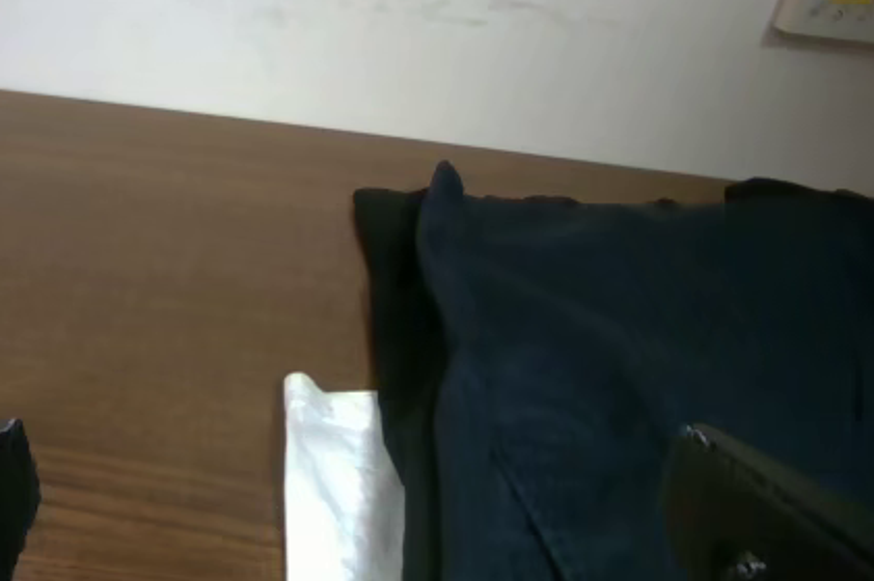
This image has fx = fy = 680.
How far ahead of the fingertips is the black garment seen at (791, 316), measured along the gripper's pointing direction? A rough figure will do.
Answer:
Approx. 25 centimetres.
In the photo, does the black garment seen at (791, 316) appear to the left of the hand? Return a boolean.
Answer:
False
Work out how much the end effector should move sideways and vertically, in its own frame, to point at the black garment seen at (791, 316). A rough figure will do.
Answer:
25 centimetres right, 14 centimetres down.
